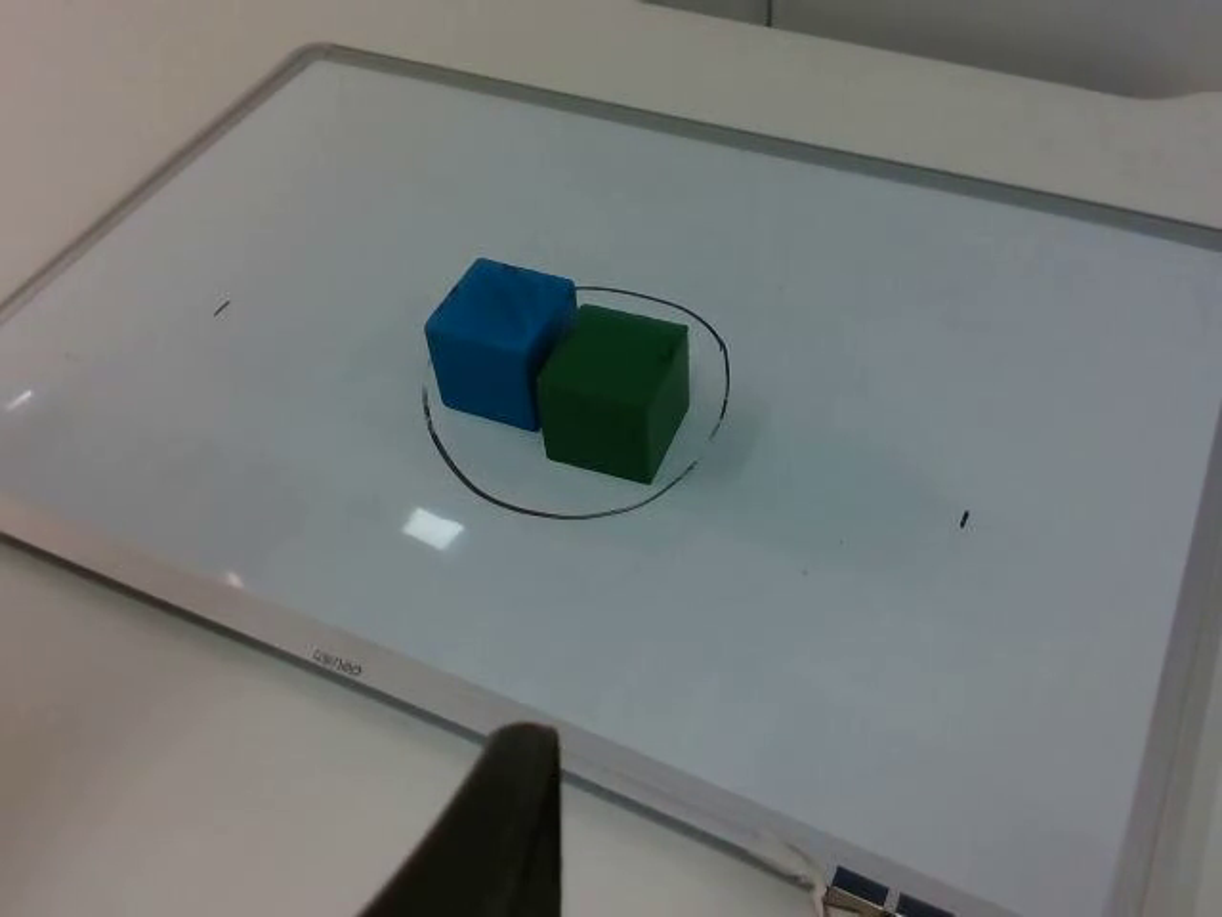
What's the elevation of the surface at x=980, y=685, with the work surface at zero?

About 0.0 inches.

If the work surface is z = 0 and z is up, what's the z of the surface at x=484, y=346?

About 2.2 inches.

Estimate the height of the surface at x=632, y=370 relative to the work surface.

About 2.2 inches.

